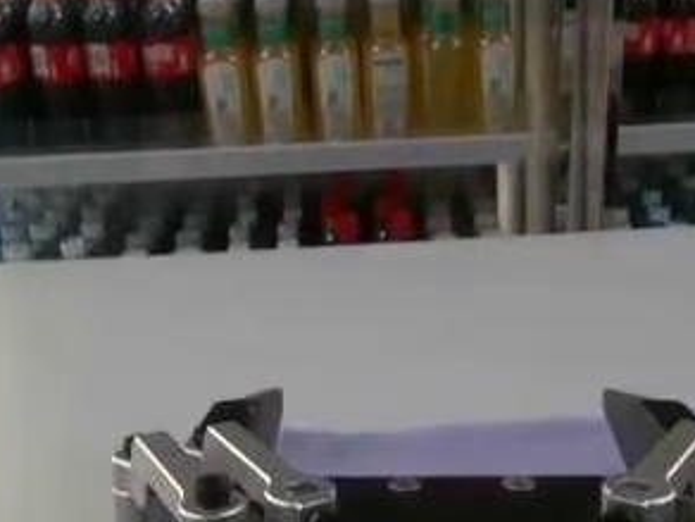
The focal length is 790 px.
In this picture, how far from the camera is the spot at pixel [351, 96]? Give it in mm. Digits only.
1032

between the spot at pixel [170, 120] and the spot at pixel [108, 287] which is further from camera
spot at pixel [170, 120]

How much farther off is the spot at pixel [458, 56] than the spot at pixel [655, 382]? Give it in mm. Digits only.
652

